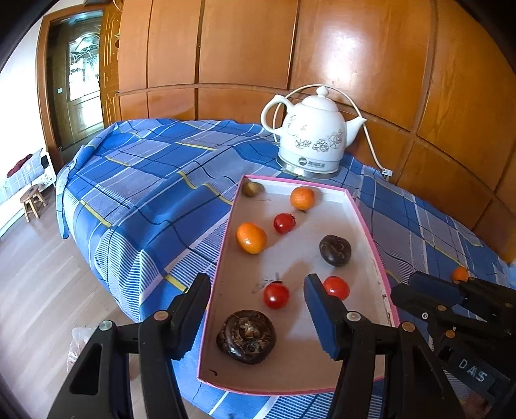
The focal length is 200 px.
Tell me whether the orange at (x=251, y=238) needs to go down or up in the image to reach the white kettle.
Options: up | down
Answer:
up
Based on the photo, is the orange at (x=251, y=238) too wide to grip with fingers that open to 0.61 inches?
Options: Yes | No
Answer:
Yes
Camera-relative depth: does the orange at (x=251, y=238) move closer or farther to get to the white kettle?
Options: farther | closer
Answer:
farther
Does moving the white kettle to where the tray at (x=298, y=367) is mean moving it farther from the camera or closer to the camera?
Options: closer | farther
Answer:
closer
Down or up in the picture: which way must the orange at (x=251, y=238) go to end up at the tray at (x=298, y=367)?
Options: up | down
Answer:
down
